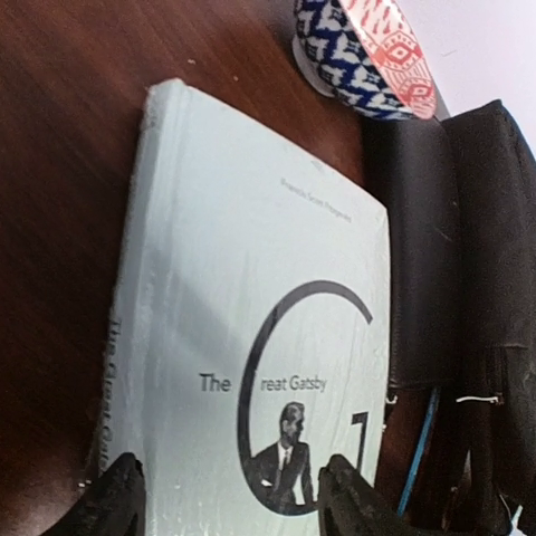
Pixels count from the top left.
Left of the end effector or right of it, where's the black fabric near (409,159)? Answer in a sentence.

The lateral correction needed for the black fabric near (409,159) is to the right.

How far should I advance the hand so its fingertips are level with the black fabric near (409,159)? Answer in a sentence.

The along-axis distance from the fingertips to the black fabric near (409,159) works out to 17.6cm.

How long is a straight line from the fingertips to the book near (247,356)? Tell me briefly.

Distance from the fingertips to the book: 4.1cm.

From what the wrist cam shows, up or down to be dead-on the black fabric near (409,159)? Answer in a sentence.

As shown by the wrist cam, the gripper reaches the black fabric near (409,159) in aim by moving up.

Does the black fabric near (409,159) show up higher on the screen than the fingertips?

Yes.

